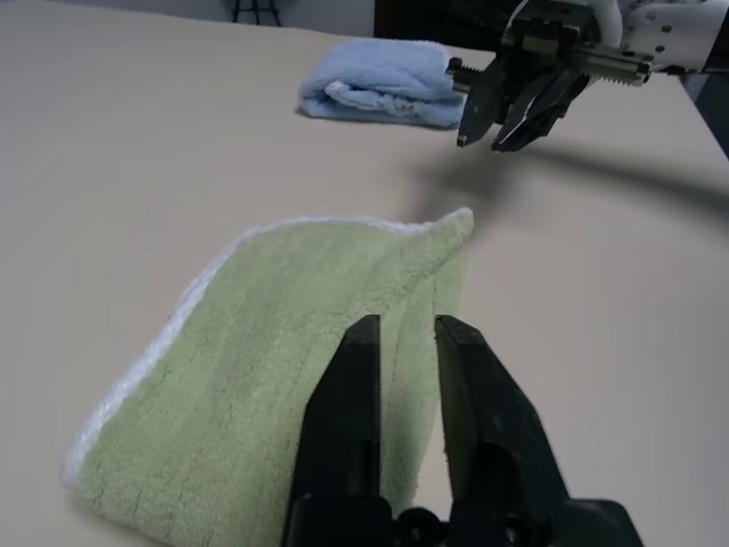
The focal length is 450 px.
Q1. Using depth, how far is the surface at (127, 76) from the blue towel seen at (381, 82)?
1. 42 mm
2. 157 mm
3. 81 mm
4. 305 mm
A1. 4

Q2. Can you tell how far the blue towel seen at (381, 82) is from the camera?
1. 796 mm
2. 428 mm
A2. 2

Q3. Which one is closer to the lens, the surface at (180, 351) or the surface at (678, 321), in this image?
1. the surface at (180, 351)
2. the surface at (678, 321)
A3. 1

